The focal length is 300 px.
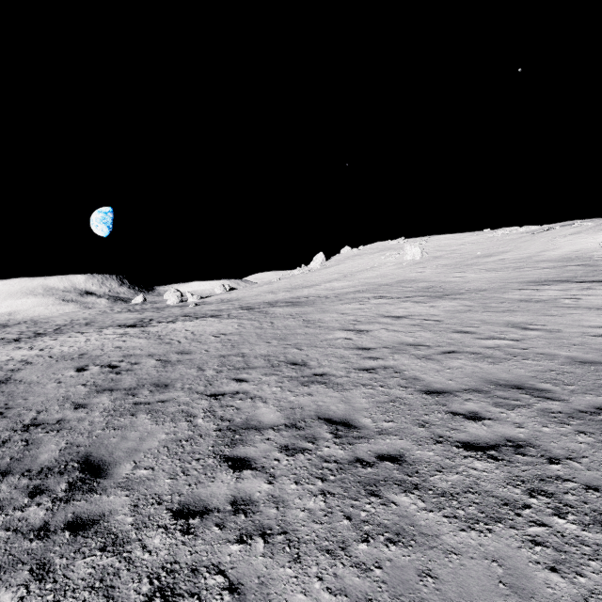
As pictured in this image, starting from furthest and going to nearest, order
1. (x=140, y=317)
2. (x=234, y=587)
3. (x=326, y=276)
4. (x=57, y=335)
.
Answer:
(x=326, y=276) → (x=140, y=317) → (x=57, y=335) → (x=234, y=587)

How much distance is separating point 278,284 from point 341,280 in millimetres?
15967

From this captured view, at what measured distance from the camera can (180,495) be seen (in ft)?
13.3

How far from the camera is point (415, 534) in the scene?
10.2ft

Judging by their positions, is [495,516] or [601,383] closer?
[495,516]

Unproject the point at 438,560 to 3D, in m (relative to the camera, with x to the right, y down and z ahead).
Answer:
(1.29, 2.42, 2.82)

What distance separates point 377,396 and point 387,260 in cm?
4370

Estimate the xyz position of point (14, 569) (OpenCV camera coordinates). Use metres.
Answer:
(-2.98, 2.80, 3.13)

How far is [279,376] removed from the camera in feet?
28.5

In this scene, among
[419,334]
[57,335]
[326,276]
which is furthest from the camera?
[326,276]

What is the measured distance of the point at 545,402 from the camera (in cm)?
570

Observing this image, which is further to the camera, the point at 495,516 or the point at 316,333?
the point at 316,333

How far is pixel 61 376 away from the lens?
11.2 metres

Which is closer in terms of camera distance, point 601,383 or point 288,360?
point 601,383

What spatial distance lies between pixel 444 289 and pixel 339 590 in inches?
887

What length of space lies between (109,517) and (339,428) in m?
3.54

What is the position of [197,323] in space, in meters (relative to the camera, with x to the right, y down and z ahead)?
(-7.67, 1.63, 22.20)

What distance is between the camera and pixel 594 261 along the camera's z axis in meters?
23.6

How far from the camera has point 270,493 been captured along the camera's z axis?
393 centimetres

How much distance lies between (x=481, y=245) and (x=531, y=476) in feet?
149

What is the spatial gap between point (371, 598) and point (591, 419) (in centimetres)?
489

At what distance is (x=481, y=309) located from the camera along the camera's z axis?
48.4 ft

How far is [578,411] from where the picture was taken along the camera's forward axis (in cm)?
525
